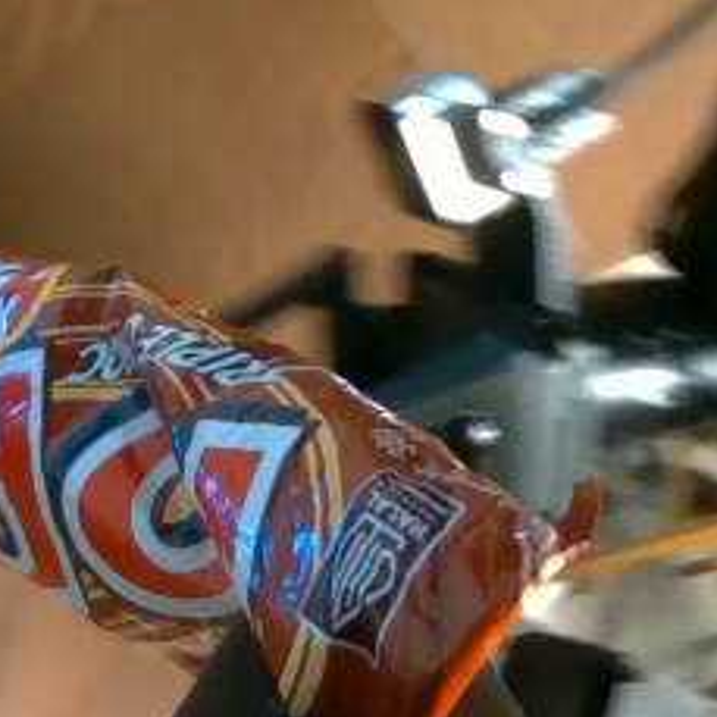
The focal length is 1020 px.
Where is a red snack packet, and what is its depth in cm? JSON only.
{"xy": [129, 446], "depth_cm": 10.2}
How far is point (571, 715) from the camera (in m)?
0.465
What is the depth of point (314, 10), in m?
0.824
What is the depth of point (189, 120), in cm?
67.2
